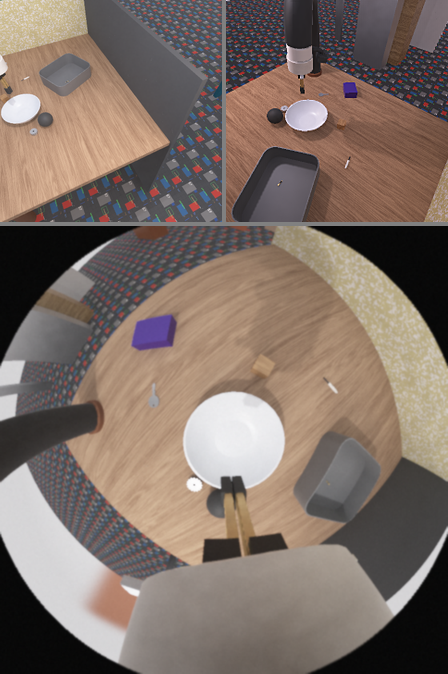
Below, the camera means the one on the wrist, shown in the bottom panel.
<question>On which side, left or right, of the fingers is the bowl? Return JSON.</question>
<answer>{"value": "right"}</answer>
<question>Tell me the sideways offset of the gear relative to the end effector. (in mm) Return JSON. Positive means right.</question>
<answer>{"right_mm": -65}</answer>
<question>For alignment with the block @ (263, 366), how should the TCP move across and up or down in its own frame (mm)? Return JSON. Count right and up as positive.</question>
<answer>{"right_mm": 65, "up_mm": 151}</answer>
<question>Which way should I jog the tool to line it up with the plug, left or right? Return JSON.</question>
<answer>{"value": "right"}</answer>
